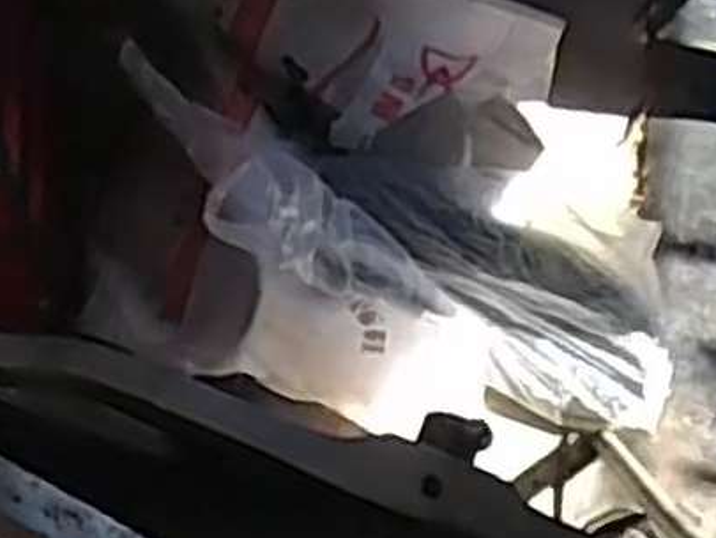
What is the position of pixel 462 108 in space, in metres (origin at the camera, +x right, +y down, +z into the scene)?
(0.068, -0.105, 0.896)

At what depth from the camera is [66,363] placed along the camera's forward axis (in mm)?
282

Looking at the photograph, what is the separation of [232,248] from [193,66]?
0.150 m

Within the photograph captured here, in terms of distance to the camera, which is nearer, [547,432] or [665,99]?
[547,432]

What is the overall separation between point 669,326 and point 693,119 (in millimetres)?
167

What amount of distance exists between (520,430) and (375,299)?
0.133 metres

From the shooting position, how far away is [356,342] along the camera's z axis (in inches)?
33.08

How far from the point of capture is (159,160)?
88.6 centimetres

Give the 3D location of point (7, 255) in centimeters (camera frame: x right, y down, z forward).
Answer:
(-21.4, -0.8, 82.4)

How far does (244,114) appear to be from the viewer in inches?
35.91

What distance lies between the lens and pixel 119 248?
2.878ft

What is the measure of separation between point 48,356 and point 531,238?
1.982 feet

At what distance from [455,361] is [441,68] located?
194 mm

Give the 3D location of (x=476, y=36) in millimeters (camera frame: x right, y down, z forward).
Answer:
(79, -156, 915)

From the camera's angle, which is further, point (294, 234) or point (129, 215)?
point (129, 215)

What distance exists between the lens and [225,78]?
908 mm

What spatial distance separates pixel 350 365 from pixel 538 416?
13.3cm

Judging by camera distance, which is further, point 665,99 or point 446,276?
point 665,99

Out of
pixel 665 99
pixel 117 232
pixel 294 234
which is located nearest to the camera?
pixel 294 234

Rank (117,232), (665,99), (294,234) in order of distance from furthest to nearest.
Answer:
(665,99) → (117,232) → (294,234)

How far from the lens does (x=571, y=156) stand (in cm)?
96.7

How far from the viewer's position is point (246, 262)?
0.827 meters

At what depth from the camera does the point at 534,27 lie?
0.919 m
